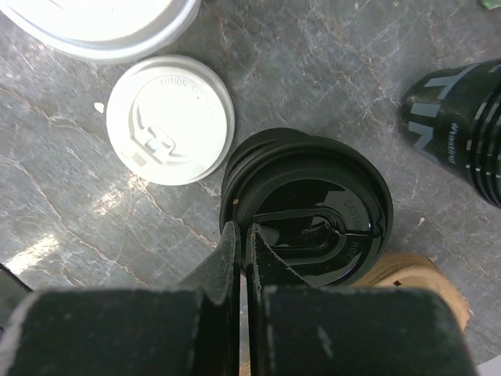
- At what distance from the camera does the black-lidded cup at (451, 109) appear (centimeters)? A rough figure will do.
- 18 cm
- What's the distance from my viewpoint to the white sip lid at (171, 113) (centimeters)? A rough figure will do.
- 20 cm
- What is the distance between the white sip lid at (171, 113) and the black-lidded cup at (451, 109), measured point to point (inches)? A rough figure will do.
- 7 in
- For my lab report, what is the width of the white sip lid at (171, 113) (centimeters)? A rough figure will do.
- 9 cm
